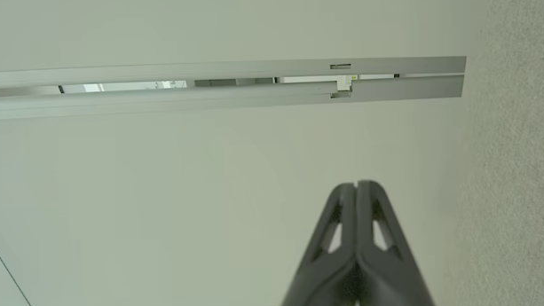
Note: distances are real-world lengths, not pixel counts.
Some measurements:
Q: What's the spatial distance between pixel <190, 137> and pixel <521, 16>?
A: ~66.3 cm
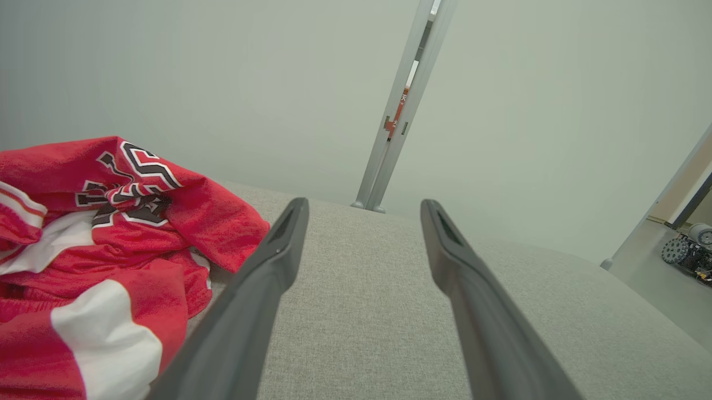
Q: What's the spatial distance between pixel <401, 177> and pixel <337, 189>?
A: ~19.3 cm
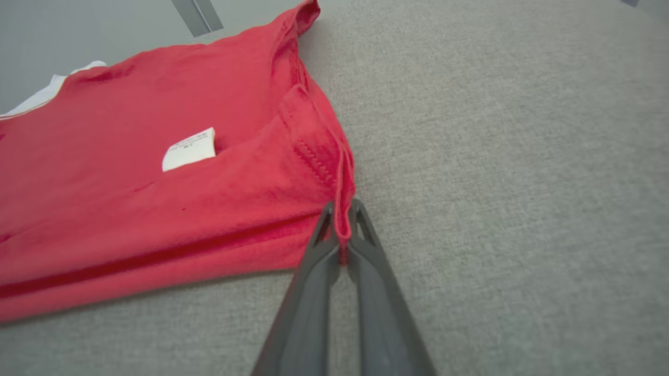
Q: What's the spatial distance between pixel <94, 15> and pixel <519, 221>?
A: ~84.1 cm
